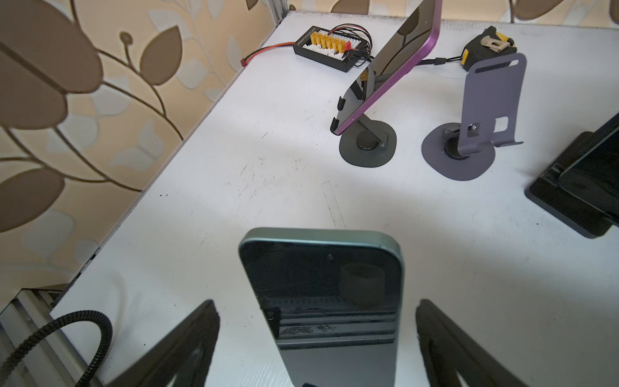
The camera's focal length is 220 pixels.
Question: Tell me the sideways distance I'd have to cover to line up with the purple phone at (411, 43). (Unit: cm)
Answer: Right: 8.2 cm.

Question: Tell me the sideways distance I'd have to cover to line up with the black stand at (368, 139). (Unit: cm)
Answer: Right: 8.0 cm.

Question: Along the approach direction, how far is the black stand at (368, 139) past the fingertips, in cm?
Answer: 25.5 cm.

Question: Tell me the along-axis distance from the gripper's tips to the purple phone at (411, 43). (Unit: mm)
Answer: 154 mm.

